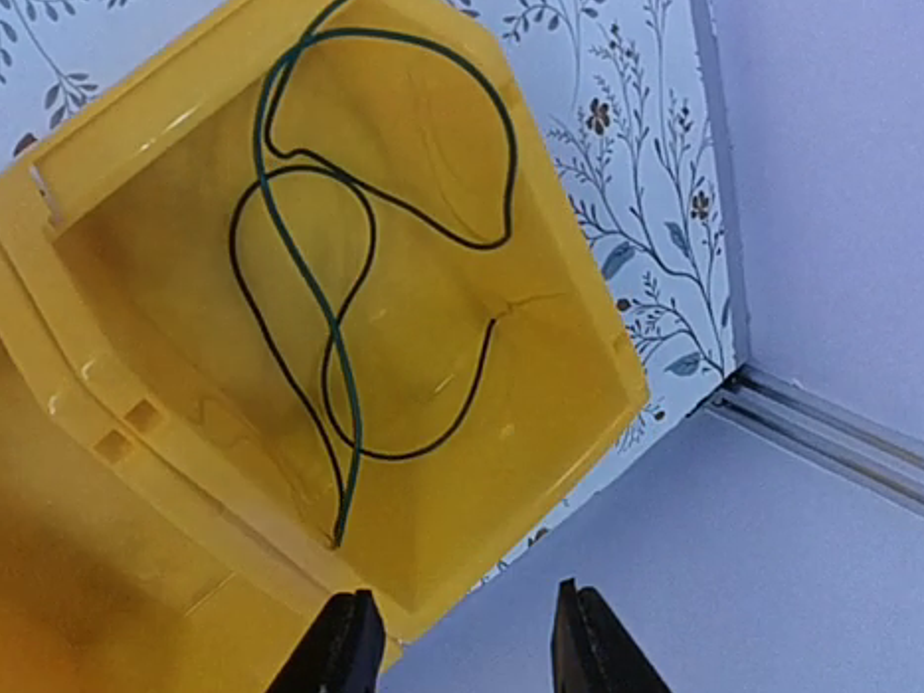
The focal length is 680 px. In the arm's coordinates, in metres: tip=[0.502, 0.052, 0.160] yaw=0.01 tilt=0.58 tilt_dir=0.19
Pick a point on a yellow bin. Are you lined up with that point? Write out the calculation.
Yellow bin: at (473, 456)
Where the gripper would land: (211, 311)
Gap right in the picture ~ 0.069 m
Gap up in the picture ~ -0.055 m
Picture right, in the arm's axes = (cos(yaw), sin(yaw)) = (cos(0.01), sin(0.01)) = (1.000, 0.010)
Picture up, in the arm's axes = (-sin(yaw), cos(yaw)) = (-0.010, 1.000)
Move = gap right * picture right + gap up * picture up = 0.069 * (1.000, 0.010) + (-0.055) * (-0.010, 1.000) = (0.070, -0.054) m
Goal = tip + move = (0.502, 0.052) + (0.070, -0.054) = (0.572, -0.002) m
Length of the move = sqrt(0.070**2 + (-0.054)**2) = 0.088 m
Lined up (within 0.02 m)? 0.088 >= 0.02, so no
